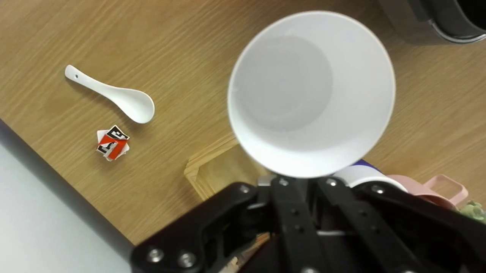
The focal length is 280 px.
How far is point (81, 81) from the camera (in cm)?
38.3
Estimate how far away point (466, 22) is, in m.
0.251
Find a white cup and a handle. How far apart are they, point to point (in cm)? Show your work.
White cup: pixel (357, 174), depth ≈ 31.6 cm
Handle: pixel (73, 74), depth ≈ 38.2 cm
Offset in the image plane ≈ 38.5 cm
Depth offset = 38.2 - 31.6 = 6.6 cm
Distance = √(offset in the image plane² + depth offset²) = √(38.5² + 6.6²) = 39.1 cm
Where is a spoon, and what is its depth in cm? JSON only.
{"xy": [134, 101], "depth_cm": 39.4}
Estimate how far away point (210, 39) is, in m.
0.390
